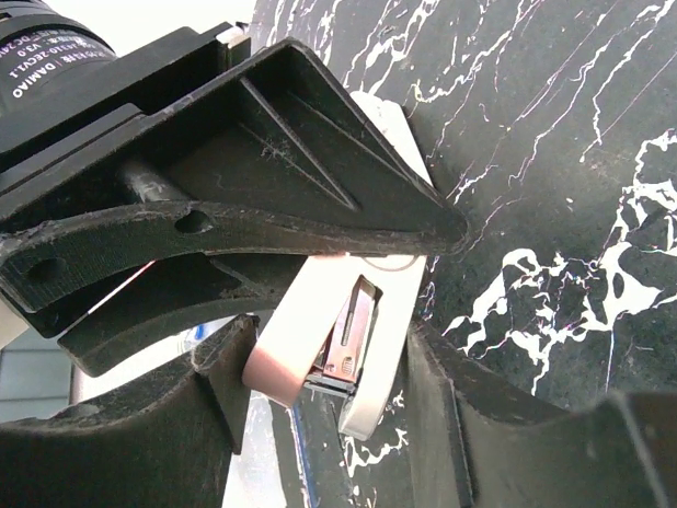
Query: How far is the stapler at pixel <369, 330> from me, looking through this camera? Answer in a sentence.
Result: Looking through the camera, the stapler at pixel <369, 330> is about 0.133 m away.
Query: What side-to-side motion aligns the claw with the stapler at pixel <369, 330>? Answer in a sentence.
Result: The lateral move that lines the hand up with the stapler at pixel <369, 330> is 0.013 m to the right.
